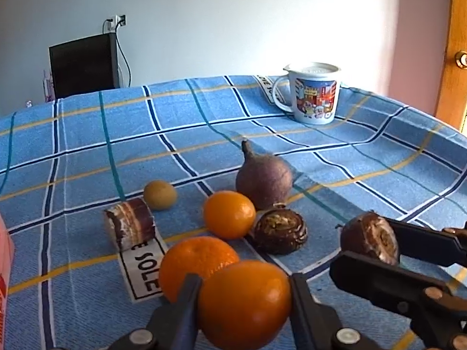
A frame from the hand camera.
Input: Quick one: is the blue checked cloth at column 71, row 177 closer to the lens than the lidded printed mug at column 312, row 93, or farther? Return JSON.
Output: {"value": "closer"}
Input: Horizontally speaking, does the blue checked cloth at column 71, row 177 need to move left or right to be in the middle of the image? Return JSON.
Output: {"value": "right"}
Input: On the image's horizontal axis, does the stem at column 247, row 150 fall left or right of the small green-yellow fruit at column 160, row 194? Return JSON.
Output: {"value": "right"}
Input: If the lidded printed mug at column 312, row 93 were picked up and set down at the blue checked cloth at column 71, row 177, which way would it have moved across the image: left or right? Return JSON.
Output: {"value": "left"}
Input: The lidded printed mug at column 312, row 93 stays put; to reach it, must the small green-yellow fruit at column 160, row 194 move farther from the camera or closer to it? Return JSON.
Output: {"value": "farther"}
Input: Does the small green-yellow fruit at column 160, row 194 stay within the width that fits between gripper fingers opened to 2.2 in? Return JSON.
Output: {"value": true}
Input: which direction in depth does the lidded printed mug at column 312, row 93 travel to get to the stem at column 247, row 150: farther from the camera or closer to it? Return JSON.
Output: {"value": "closer"}
